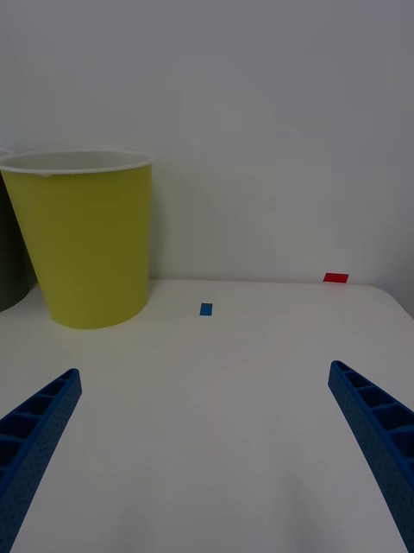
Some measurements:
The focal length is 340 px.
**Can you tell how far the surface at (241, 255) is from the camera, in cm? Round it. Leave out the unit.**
61

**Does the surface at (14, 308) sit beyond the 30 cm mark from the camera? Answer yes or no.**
yes

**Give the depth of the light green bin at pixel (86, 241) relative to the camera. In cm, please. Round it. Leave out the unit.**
43

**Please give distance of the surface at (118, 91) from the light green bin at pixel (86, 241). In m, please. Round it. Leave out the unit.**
0.25

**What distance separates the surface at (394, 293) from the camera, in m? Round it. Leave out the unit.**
0.60

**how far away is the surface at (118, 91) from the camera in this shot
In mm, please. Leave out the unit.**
502

